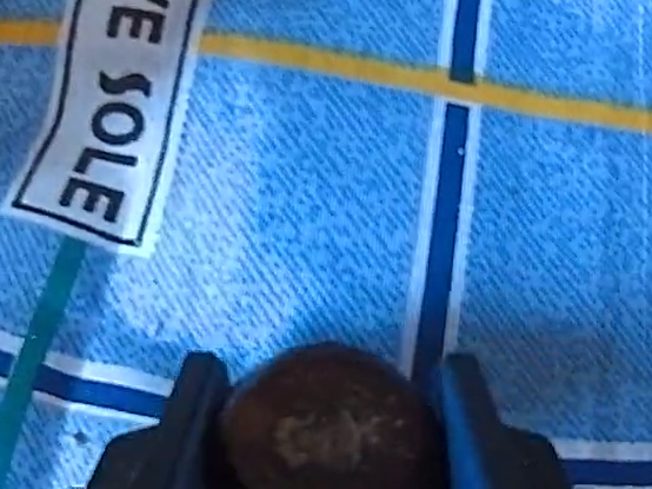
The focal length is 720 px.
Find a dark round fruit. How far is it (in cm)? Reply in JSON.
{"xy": [333, 454], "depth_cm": 9.7}
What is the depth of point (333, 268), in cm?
14.5
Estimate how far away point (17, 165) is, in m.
0.15
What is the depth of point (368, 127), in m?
0.15
